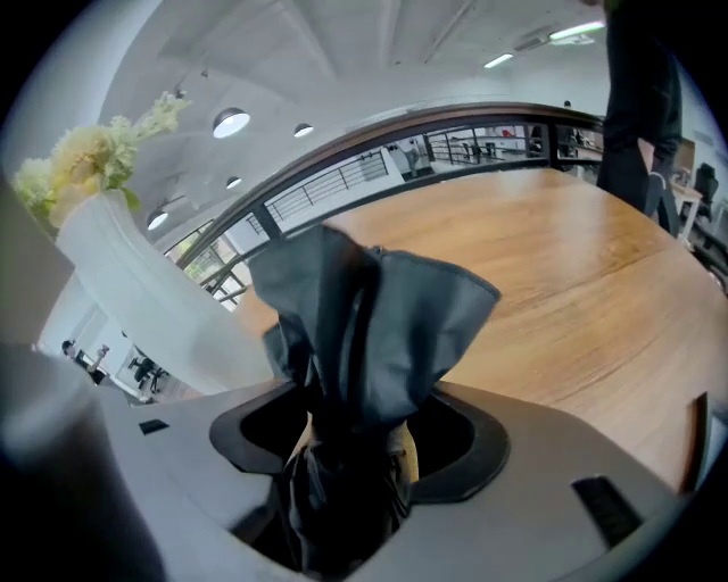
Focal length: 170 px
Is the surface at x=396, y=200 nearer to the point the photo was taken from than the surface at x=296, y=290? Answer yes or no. No
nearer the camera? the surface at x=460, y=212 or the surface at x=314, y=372 The surface at x=314, y=372
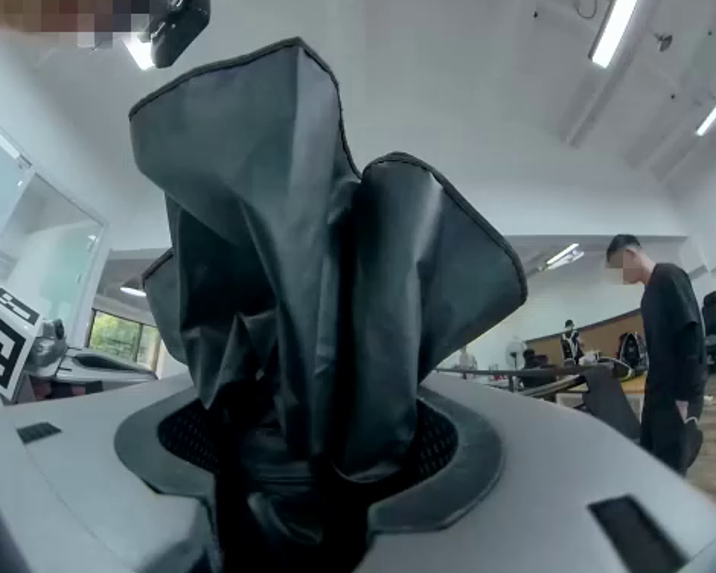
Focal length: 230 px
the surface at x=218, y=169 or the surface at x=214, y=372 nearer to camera The surface at x=218, y=169
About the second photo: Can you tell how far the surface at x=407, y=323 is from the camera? 72 mm
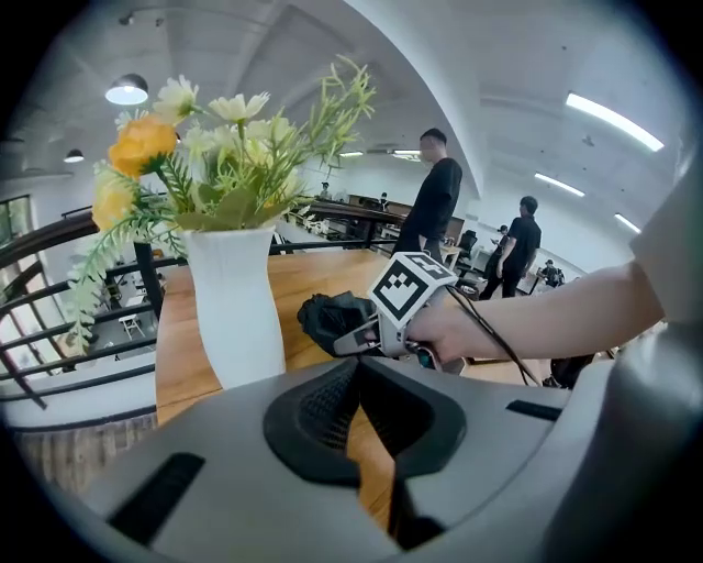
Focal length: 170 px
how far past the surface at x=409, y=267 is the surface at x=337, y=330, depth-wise 90 mm
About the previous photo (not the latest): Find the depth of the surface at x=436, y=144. 1962 mm
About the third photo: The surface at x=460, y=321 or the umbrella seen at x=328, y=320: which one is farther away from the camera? The umbrella seen at x=328, y=320
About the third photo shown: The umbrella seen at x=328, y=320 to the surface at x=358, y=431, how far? 193 mm
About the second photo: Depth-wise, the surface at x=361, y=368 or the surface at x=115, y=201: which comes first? The surface at x=361, y=368
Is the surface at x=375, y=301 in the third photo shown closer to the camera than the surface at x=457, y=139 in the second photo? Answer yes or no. Yes
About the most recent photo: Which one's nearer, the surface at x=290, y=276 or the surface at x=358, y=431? The surface at x=358, y=431
